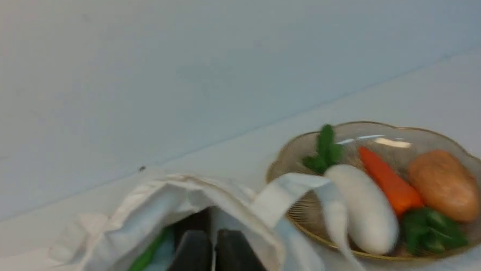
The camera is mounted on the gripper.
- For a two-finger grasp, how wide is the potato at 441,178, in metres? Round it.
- 0.06 metres.
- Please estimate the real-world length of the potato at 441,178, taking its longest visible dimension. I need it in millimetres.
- 93 millimetres.
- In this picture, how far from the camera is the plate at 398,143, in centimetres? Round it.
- 63 centimetres.
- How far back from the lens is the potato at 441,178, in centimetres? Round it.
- 52 centimetres.
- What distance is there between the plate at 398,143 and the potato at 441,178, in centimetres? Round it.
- 12 centimetres.
